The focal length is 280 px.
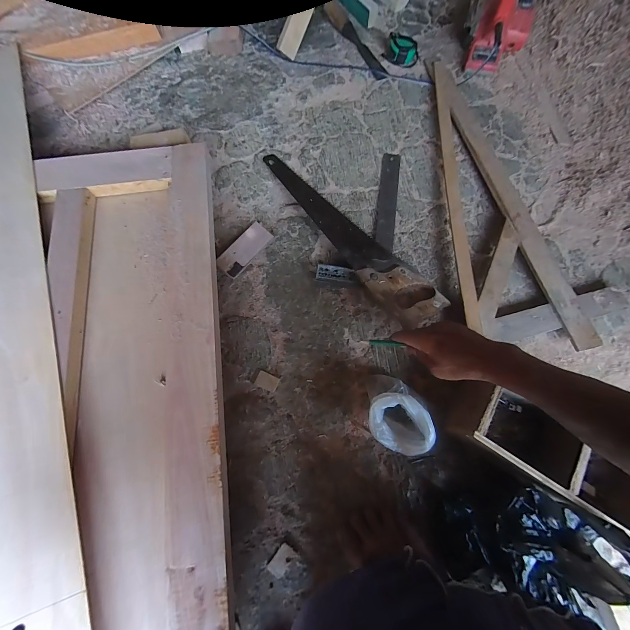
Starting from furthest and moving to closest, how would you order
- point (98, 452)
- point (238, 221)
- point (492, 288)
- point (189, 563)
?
point (238, 221), point (492, 288), point (98, 452), point (189, 563)

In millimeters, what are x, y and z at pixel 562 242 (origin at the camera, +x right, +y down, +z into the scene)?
(548, -160, 610)

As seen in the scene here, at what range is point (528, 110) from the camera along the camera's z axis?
0.681 meters

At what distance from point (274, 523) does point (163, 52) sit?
108.5 centimetres

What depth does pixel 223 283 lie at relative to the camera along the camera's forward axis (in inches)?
23.44

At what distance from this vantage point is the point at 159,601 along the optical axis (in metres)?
0.392

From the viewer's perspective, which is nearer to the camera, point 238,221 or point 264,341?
point 264,341

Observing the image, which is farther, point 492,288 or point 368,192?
point 368,192

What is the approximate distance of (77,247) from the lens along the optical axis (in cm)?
51.1

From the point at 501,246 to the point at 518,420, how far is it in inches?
13.34

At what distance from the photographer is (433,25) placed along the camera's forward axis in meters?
0.776

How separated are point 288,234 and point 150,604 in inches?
25.56

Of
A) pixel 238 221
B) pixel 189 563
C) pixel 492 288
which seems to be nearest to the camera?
pixel 189 563

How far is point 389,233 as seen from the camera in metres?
0.614

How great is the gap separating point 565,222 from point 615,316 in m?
0.225

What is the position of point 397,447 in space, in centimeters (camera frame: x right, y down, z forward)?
(13.3, 21.1, 44.3)

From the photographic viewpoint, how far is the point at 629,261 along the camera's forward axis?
1.900 feet

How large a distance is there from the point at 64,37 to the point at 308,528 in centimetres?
117.0

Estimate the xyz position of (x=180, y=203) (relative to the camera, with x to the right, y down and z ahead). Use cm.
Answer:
(-25.3, -20.9, 52.0)

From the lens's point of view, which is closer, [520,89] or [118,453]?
[118,453]

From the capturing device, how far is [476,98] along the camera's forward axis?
710 millimetres

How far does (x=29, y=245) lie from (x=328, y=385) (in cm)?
58.9

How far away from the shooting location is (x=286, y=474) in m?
0.492
